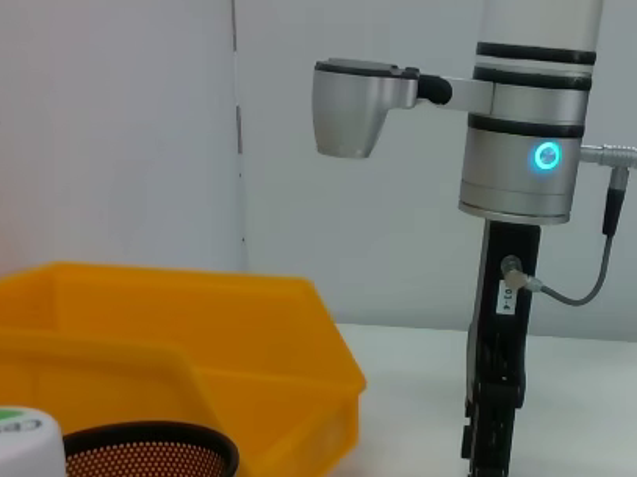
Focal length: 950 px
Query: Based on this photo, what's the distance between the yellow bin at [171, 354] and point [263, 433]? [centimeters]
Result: 15.0cm
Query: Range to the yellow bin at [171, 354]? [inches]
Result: 17.2in
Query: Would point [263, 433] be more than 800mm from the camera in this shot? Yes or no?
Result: No
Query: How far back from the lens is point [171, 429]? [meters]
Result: 0.384m
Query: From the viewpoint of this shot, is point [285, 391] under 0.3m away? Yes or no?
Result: No
